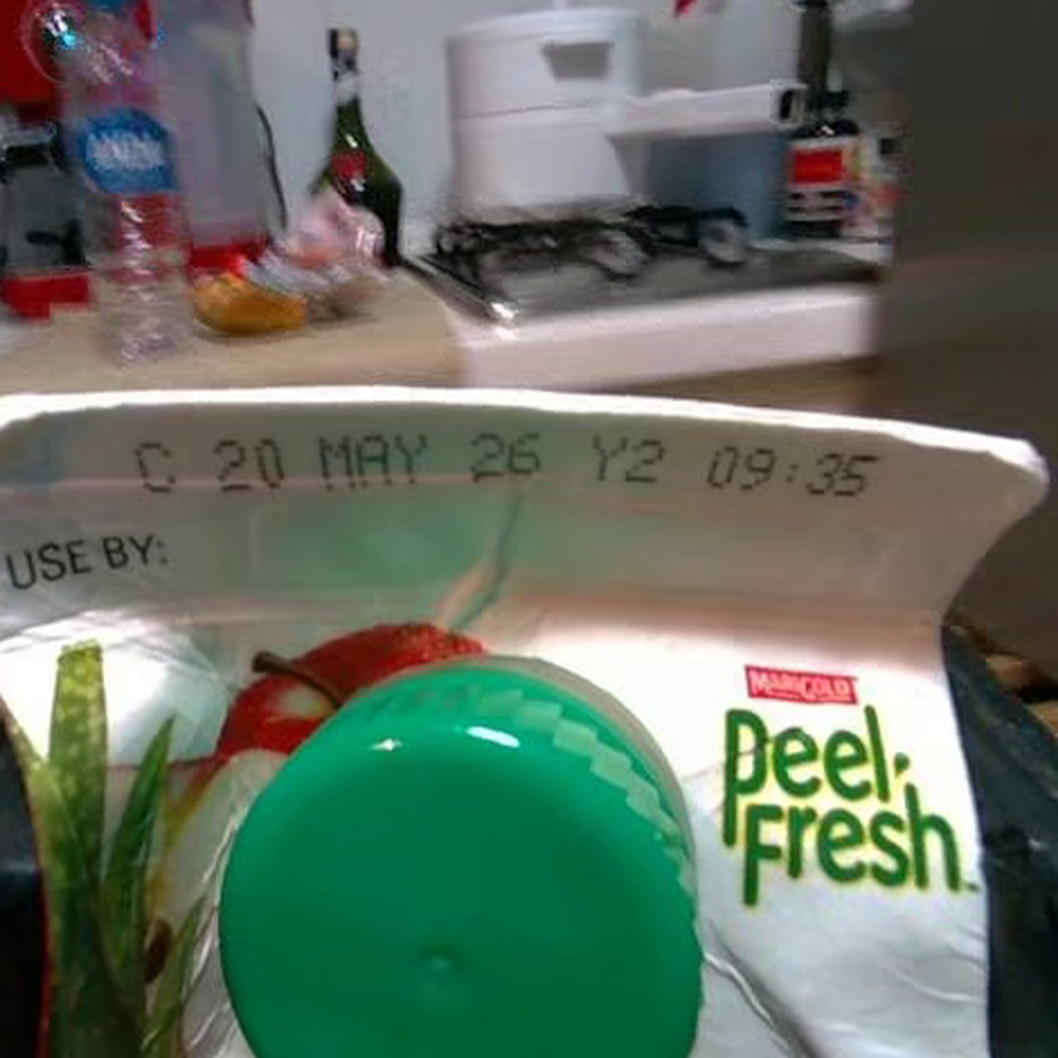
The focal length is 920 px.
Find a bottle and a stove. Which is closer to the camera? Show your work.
Bottle: at (131, 208), depth ≈ 52.9 cm
Stove: at (561, 248), depth ≈ 80.6 cm
Compare the depths: 52.9 < 80.6
Closer: bottle
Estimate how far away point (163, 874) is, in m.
0.066
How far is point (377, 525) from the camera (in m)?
0.069
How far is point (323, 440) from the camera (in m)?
0.064
